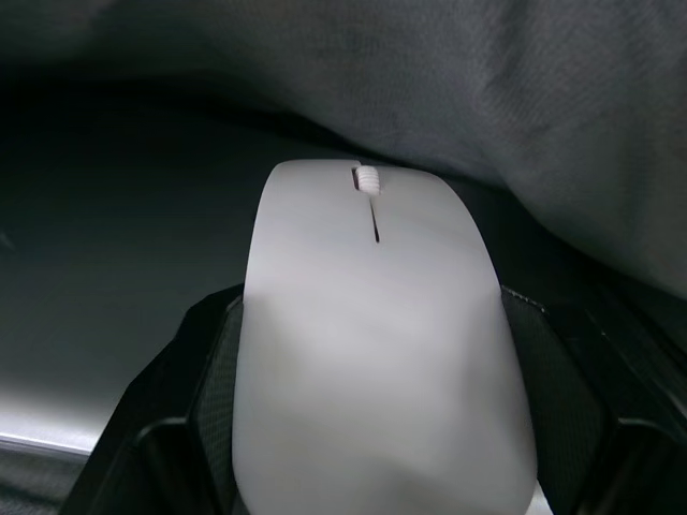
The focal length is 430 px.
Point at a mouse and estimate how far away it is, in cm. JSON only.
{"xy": [380, 397], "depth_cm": 7.0}
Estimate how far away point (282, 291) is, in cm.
8.1
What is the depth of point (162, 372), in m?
0.064
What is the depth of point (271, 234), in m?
0.093
